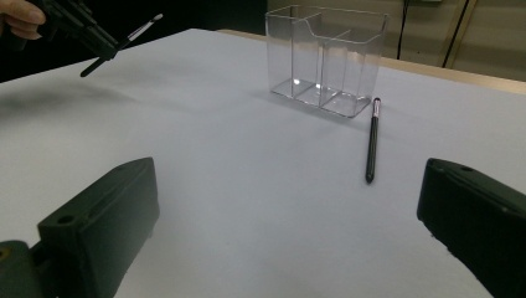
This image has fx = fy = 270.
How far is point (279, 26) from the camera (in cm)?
30.9
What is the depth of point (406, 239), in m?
0.19
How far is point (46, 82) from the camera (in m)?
0.45
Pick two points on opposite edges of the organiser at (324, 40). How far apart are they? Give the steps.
Physical size ≈ 12.9 cm
Edges: (268, 56), (377, 66)
Apparent size = √((377 - 268)² + (66 - 56)²) = 109 px
